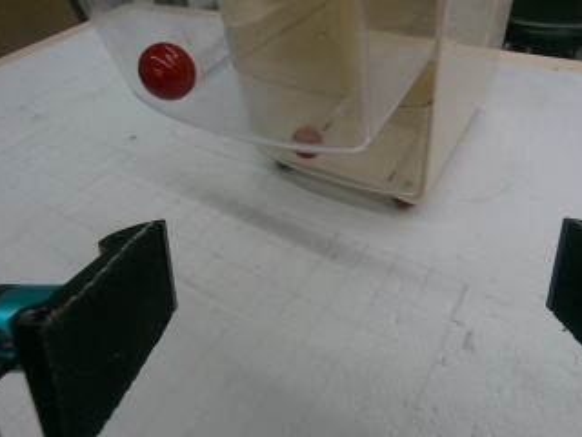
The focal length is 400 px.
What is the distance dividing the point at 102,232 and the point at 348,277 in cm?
16.7

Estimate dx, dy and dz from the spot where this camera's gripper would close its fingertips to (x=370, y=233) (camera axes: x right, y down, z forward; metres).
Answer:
(0.031, 0.003, 0.123)

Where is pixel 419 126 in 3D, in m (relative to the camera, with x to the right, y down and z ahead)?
(0.062, -0.045, 0.189)

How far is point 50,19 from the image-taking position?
1.61 metres

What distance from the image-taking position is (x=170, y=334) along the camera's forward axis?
0.21m

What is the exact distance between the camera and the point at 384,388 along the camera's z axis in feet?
0.56

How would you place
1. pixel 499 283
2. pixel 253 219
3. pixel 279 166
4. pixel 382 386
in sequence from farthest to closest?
pixel 279 166, pixel 253 219, pixel 499 283, pixel 382 386

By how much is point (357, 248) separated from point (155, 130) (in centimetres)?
22.3

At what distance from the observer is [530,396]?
159 mm

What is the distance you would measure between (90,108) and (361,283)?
33.5 centimetres

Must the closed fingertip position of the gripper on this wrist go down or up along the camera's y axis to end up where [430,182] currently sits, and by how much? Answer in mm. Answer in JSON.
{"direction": "up", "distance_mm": 27}

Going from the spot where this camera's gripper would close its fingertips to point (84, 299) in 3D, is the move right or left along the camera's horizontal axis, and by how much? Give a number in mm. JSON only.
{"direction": "left", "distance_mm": 49}

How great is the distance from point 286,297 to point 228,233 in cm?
6.3

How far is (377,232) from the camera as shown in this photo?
0.770 ft

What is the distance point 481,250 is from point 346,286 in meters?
0.08

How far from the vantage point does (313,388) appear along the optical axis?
176 mm

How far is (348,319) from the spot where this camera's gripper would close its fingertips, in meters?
0.10

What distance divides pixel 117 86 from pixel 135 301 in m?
0.42

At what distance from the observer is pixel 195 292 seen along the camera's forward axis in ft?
0.73

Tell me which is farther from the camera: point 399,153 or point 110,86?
point 110,86

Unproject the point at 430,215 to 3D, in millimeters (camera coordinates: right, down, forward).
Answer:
(85, -2, 238)

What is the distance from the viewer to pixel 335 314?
0.658 feet

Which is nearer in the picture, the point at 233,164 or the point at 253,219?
the point at 253,219

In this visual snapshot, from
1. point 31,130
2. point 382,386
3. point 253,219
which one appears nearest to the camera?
point 382,386

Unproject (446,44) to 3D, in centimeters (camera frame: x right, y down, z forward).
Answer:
(6.7, -7.5, 16.5)

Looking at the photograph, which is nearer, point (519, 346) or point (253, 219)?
point (519, 346)

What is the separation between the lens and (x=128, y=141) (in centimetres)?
34.8
